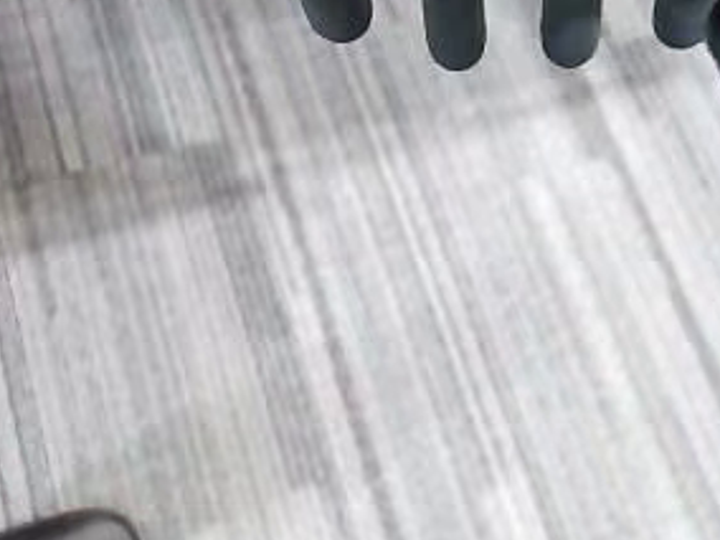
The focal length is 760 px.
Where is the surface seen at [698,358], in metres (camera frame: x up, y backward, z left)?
(-0.075, -0.595, -0.278)

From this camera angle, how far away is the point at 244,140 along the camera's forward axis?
2.094 feet

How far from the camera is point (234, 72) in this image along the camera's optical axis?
65.5 cm

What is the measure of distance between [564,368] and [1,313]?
401 millimetres

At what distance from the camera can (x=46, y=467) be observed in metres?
0.564

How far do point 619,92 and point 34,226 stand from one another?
48.3 cm

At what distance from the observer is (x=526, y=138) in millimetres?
653

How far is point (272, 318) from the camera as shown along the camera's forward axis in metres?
0.599

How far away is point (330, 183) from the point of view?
24.91 inches

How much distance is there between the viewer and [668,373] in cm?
59.1

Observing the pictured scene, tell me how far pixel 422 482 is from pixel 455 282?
0.155 m

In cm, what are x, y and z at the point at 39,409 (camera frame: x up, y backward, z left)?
(-9.2, -57.5, 20.5)

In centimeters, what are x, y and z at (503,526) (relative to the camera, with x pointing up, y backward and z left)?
(-18.9, -56.3, -10.6)

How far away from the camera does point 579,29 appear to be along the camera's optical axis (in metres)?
0.169

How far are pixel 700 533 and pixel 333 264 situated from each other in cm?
35.3

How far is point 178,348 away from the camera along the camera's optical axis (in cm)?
59.0

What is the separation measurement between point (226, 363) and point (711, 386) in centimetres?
37.8

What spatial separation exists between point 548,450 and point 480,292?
134 millimetres
